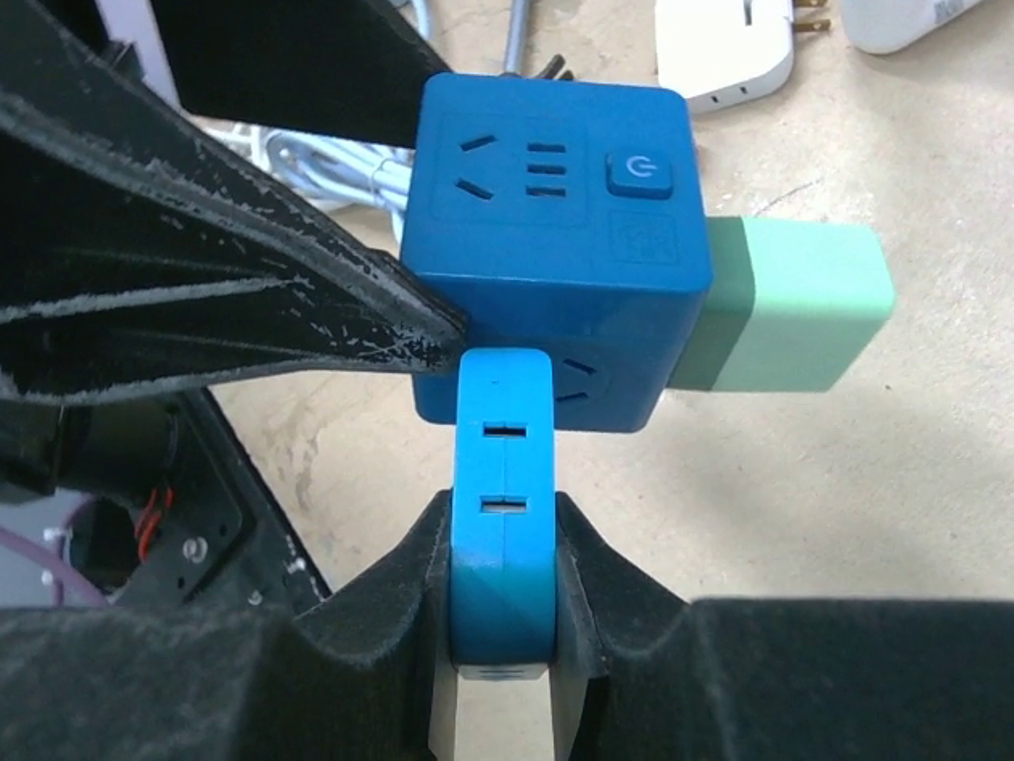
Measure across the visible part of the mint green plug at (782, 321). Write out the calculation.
Actual size: about 4.0 cm
Endpoints: (778, 391), (790, 221)
Apparent size = sqrt((790 - 778)^2 + (391 - 221)^2) = 170 px
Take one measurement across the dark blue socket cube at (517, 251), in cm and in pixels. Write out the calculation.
Actual size: about 5.7 cm
Endpoints: (403, 242), (710, 267)
Apparent size = sqrt((710 - 403)^2 + (267 - 242)^2) = 308 px
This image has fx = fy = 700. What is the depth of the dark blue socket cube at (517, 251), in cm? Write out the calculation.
Depth = focal length * actual size / apparent size = 700 * 5.7 / 308 = 13.0 cm
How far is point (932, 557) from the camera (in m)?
0.23
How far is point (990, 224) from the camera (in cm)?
24.6
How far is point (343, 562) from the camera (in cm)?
34.9
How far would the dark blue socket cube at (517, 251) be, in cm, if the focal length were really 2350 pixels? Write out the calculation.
Depth = focal length * actual size / apparent size = 2350 * 5.7 / 308 = 43.5 cm
